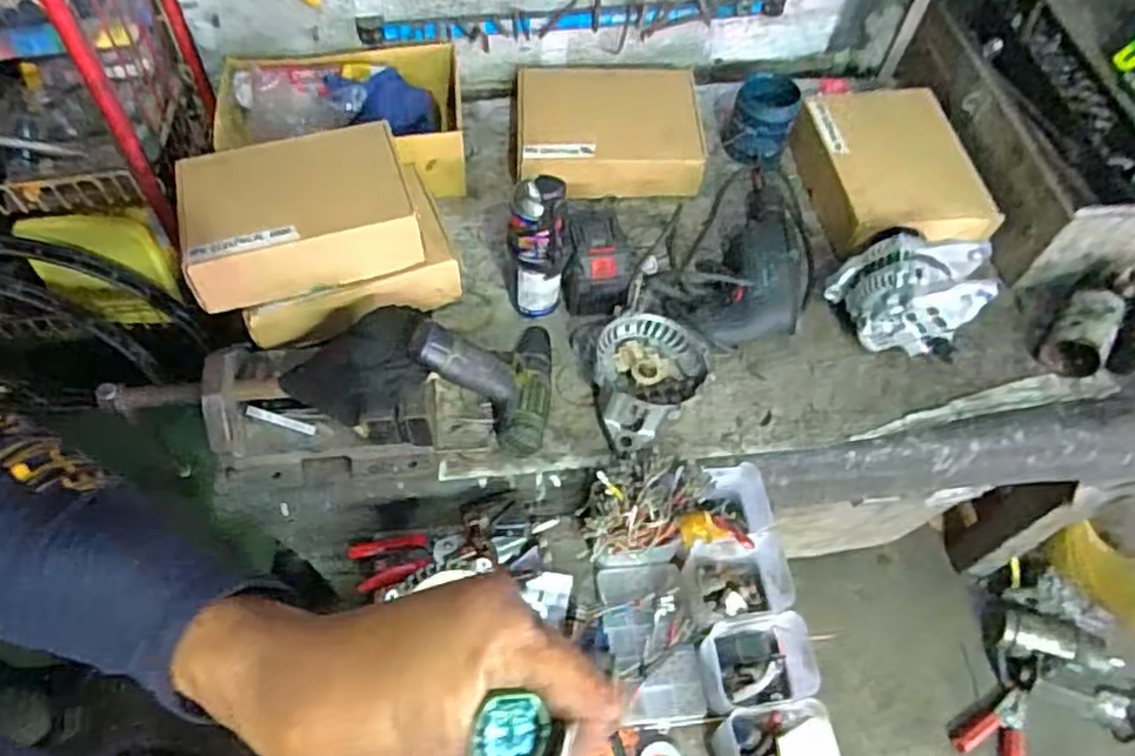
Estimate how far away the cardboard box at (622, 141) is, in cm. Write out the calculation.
Edge pixels: (514, 133), (704, 133)
Actual size ≈ 28.8 cm
Apparent size = 704 - 514 = 190 px
Focal length ≈ 740 px
Depth = focal length · actual size / apparent size = 740 · 28.8 / 190 = 112.2 cm
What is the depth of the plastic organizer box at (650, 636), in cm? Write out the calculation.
Edge pixels: (639, 566), (660, 727)
Actual size ≈ 18.4 cm
Apparent size = √((660 - 639)² + (727 - 566)²) = 162 px
Depth = focal length · actual size / apparent size = 740 · 18.4 / 162 = 84.0 cm
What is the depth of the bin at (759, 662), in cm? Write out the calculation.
Edge pixels: (700, 674), (813, 651)
Actual size ≈ 12.5 cm
Apparent size = √((813 - 700)² + (674 - 651)²) = 115 px
Depth = focal length · actual size / apparent size = 740 · 12.5 / 115 = 80.4 cm
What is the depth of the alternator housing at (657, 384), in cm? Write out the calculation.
Edge pixels: (635, 312), (635, 453)
Actual size ≈ 17.3 cm
Apparent size = 453 - 312 = 141 px
Depth = focal length · actual size / apparent size = 740 · 17.3 / 141 = 90.8 cm
